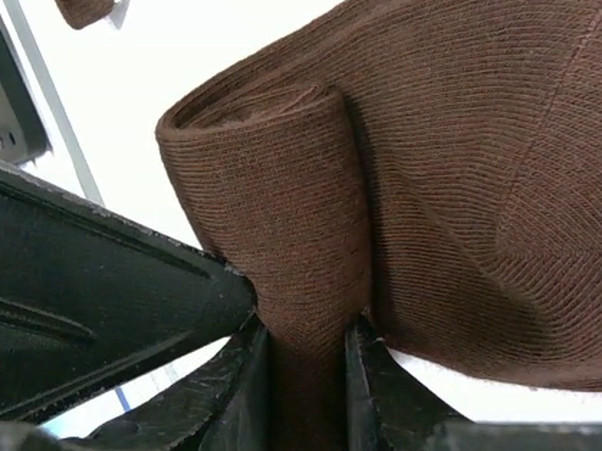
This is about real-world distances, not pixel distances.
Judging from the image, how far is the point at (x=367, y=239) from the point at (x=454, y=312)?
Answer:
2.5 centimeters
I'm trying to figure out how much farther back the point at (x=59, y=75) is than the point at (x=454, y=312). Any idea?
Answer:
11.6 centimeters
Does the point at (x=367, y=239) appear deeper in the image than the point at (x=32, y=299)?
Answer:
Yes
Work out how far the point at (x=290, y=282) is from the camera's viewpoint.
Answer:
12.1 centimeters
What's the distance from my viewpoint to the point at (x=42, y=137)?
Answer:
27.1 centimeters
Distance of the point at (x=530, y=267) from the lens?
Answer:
9.7 centimeters
